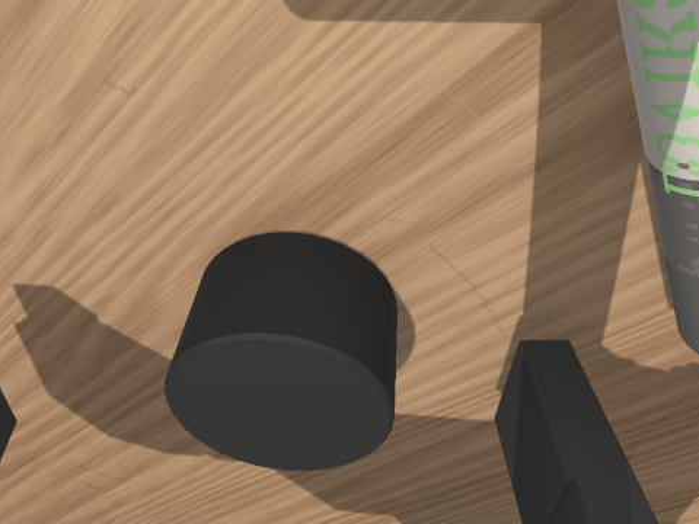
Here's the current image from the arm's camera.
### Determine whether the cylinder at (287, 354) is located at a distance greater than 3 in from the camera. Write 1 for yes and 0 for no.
1

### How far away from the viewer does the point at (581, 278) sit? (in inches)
4.4 in.

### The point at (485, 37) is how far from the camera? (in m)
0.085 m.

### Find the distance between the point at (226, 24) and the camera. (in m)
0.086 m.

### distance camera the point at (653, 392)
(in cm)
13.2 cm.

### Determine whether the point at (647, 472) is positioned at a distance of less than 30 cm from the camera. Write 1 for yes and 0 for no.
1

